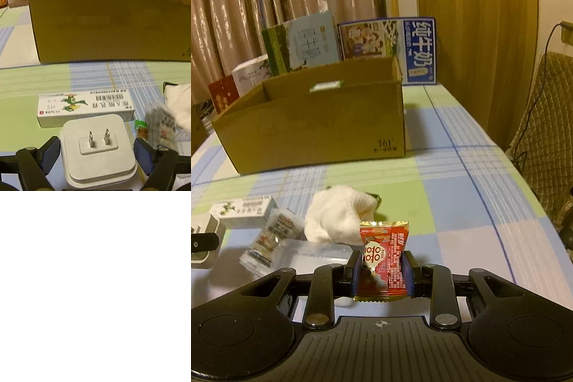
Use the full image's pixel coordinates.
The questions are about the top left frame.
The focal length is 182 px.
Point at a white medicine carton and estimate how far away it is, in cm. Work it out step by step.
Pixel: (86, 106)
Endpoints: (37, 111), (132, 103)
Size in pixels = sqrt((132 - 37)**2 + (111 - 103)**2) = 95 px
True size ~ 12.4 cm
Distance from the camera = focal length * true size / size in pixels = 182 * 12.4 / 95 = 23.8 cm
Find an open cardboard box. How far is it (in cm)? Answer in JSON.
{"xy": [119, 23], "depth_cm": 27.1}
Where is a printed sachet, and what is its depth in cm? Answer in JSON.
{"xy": [163, 127], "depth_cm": 20.4}
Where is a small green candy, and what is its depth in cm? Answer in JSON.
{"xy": [139, 128], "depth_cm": 22.3}
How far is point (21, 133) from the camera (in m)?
0.225
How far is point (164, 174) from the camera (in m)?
0.072
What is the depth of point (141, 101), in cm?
27.5
